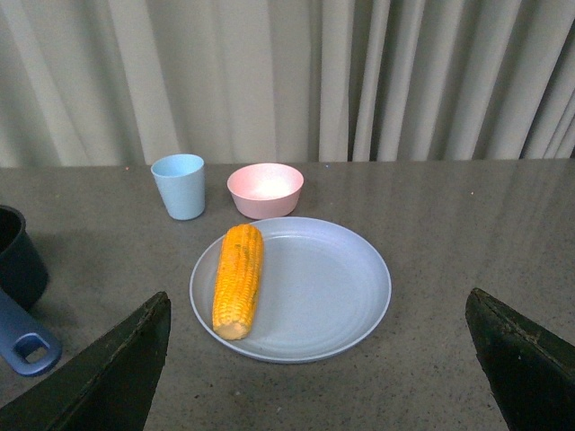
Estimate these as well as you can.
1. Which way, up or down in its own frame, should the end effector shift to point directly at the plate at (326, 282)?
down
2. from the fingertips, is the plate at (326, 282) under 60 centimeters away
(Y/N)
Y
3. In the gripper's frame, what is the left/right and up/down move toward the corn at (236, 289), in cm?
left 6.0 centimeters; down 17.3 centimeters
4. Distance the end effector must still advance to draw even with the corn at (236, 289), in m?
0.202 meters
